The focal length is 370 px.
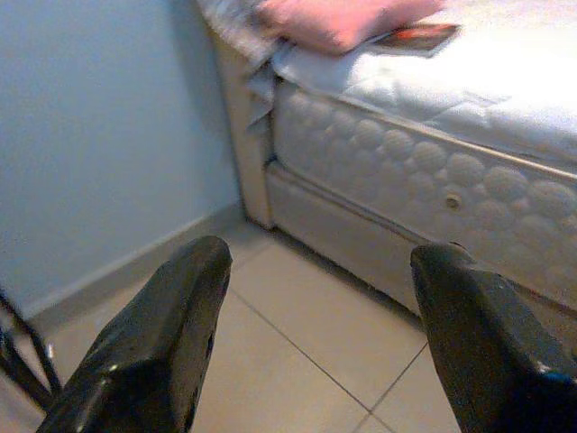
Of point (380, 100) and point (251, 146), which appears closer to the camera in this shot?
point (380, 100)

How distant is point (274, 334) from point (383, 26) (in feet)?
2.547

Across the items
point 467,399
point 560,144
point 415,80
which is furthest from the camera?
point 415,80

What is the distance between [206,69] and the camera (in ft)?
3.268

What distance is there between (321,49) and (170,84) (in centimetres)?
40.9

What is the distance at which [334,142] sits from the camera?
840 mm

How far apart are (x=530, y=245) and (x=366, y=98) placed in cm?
39.8

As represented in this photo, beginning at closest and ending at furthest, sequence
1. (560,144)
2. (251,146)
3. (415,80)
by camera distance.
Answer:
(560,144) < (415,80) < (251,146)

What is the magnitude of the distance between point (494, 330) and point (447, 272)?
0.020 metres

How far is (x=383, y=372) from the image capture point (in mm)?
838

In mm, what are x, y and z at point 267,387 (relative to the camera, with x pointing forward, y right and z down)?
(838, -57, 392)

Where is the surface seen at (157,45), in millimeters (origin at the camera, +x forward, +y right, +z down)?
(893, -330, -418)

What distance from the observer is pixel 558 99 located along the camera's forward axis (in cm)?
54.8

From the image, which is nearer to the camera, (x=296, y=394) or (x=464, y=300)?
(x=464, y=300)

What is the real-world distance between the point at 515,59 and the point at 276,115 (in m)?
0.536

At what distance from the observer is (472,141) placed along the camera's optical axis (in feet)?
2.043

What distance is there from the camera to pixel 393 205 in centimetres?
78.0

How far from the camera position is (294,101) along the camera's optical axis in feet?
2.906

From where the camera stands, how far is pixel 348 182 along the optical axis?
2.825ft

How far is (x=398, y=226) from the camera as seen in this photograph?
799 mm

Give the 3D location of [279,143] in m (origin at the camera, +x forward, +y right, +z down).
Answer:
(1.003, -0.035, -0.197)

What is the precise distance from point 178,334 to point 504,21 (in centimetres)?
113.7

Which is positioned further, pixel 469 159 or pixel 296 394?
pixel 296 394
